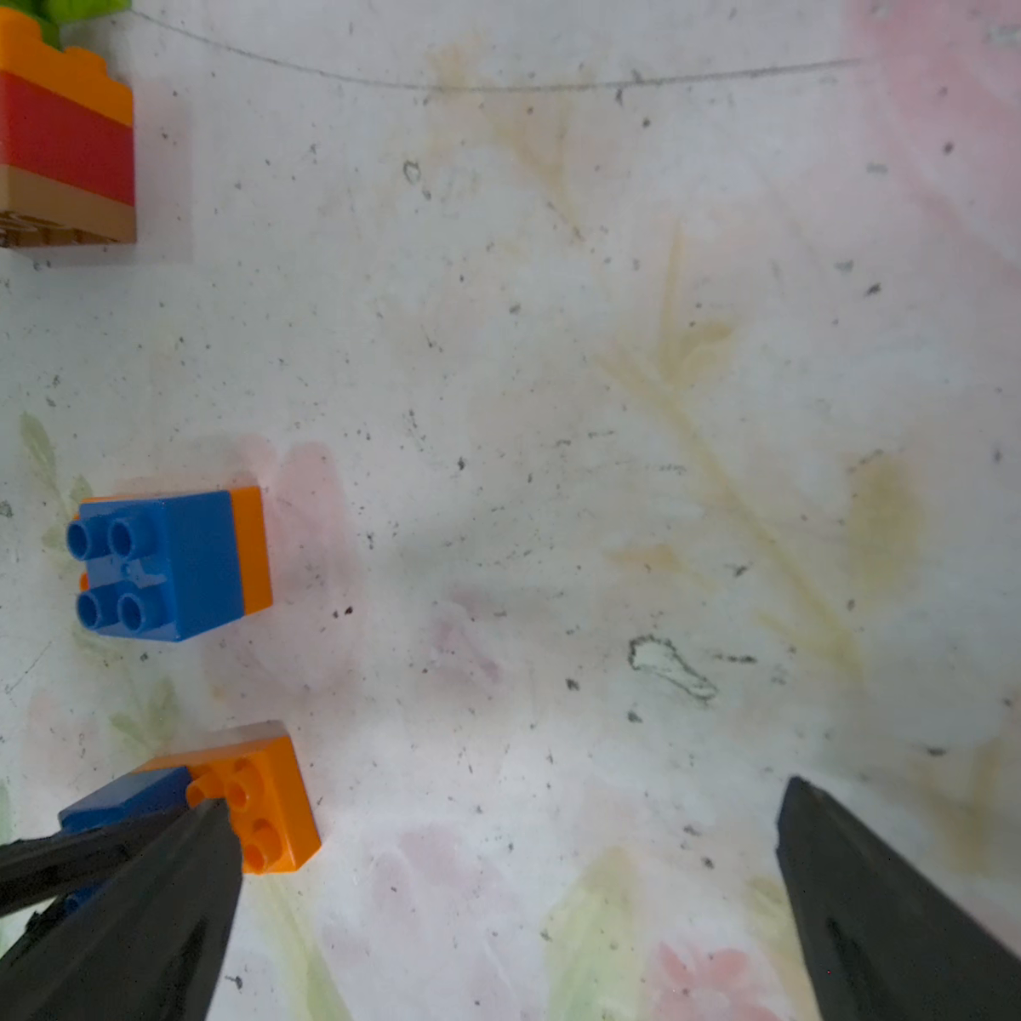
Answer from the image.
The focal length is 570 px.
true distance the orange oblong brick at (249,771) to the blue square at (152,547): 64 millimetres
the blue square at (152,547) grasp width: 36 millimetres
